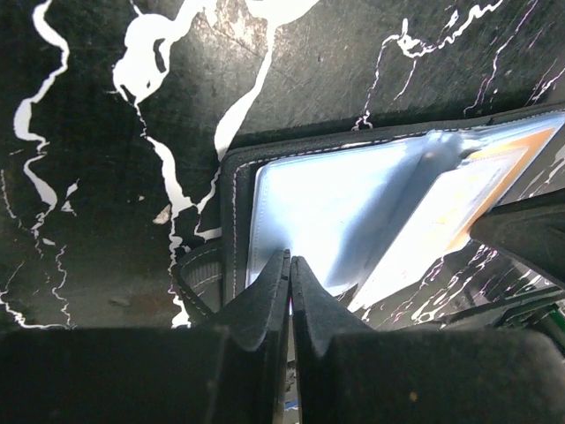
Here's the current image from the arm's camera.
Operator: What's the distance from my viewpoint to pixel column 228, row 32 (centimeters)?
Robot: It's 8.9 centimeters away.
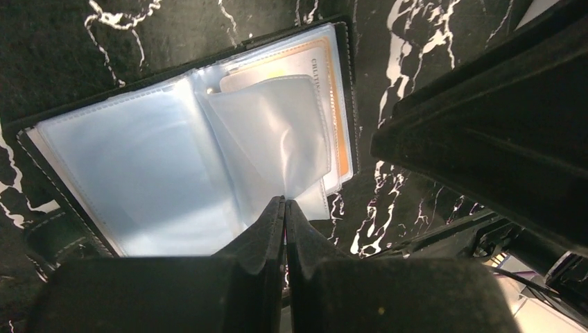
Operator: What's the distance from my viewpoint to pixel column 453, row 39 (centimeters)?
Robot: It's 19.4 centimeters away.
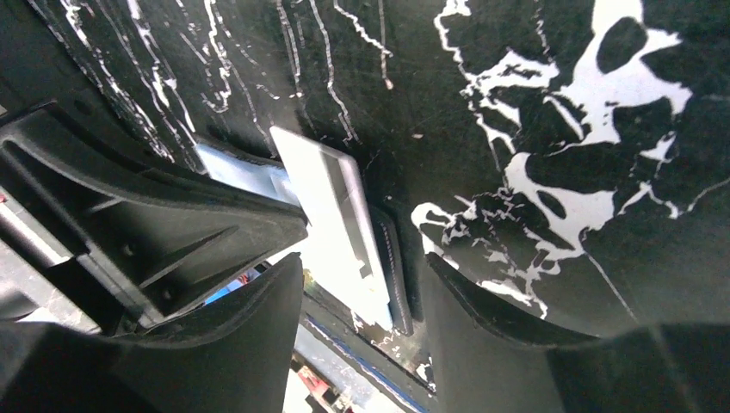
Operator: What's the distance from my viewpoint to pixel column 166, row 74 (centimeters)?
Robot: It's 22.2 centimeters away.
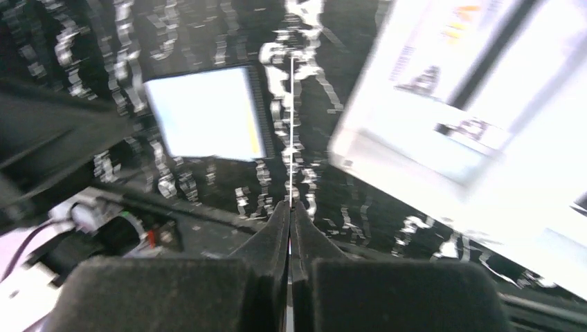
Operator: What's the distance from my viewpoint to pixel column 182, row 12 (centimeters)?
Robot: It's 29.8 centimeters away.
